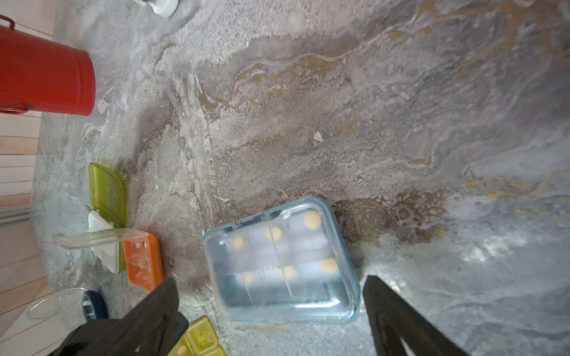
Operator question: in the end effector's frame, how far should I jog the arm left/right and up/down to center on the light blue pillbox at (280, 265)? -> The sideways and vertical offset from the gripper's axis to the light blue pillbox at (280, 265) is 0.4 cm right and 3.3 cm down.
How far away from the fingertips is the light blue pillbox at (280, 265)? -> The light blue pillbox at (280, 265) is 5.3 cm away.
